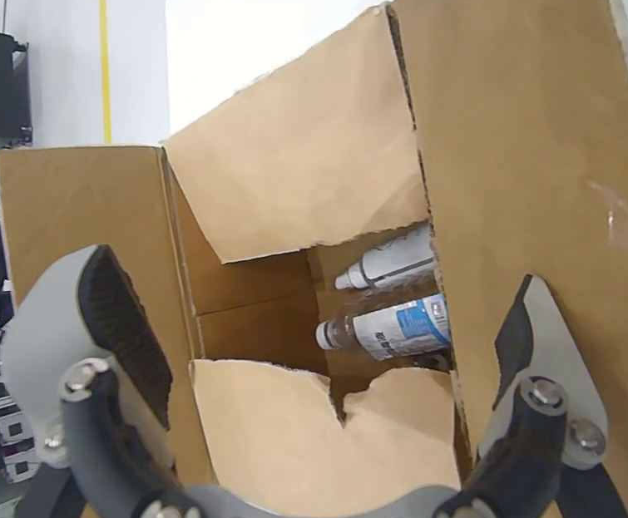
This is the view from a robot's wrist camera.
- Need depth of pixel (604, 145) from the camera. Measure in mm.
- 93 mm
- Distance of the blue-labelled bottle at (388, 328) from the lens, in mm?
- 335 mm
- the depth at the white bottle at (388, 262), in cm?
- 36.0 cm
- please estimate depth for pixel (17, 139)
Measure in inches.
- 120.6 in
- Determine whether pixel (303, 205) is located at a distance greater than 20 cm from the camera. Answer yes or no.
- Yes
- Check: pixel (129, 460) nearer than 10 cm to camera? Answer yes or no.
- Yes
